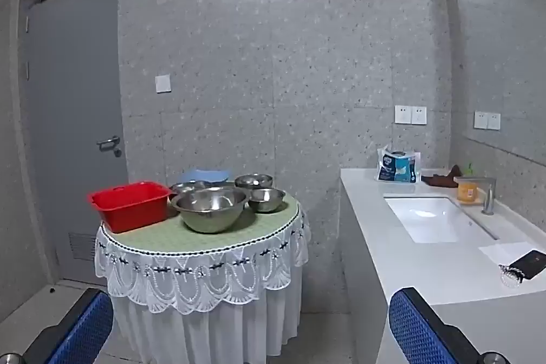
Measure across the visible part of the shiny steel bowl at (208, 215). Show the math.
Real size ≈ 15.0 cm
Edge pixels: (178, 211), (243, 209)
Size in pixels = √((243 − 178)² + (211 − 209)²) = 65 px
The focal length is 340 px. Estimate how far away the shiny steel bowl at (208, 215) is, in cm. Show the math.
Depth = focal length × real size ÷ size in pixels = 340 × 15.0 ÷ 65 = 78.5 cm
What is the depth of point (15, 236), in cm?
189.1
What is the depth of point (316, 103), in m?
1.53
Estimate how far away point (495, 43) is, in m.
0.92
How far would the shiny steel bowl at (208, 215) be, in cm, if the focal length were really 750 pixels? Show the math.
Depth = focal length × real size ÷ size in pixels = 750 × 15.0 ÷ 65 = 173.1 cm
